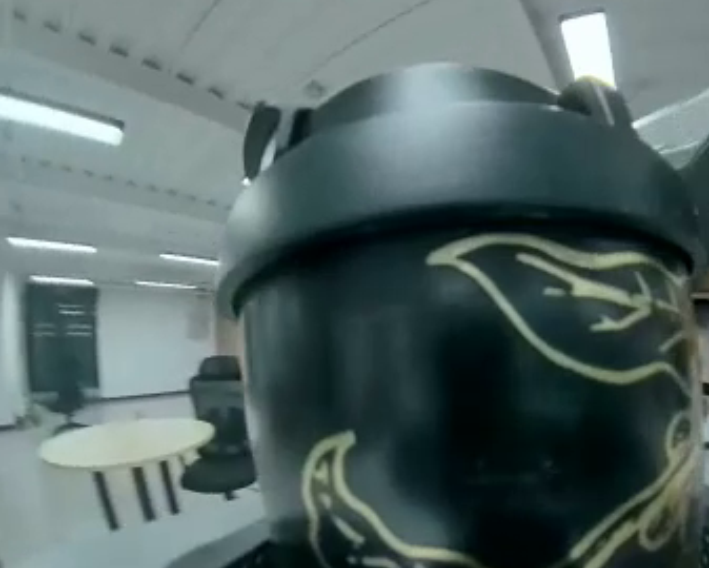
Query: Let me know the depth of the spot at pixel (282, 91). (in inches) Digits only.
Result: 85.0
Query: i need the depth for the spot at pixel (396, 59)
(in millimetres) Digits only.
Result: 1782
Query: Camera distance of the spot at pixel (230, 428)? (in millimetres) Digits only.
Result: 2158
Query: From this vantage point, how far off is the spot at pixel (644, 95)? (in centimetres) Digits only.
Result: 138.9
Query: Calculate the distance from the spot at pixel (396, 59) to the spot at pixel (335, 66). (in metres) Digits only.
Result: 0.372
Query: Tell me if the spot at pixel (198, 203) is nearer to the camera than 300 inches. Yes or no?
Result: yes
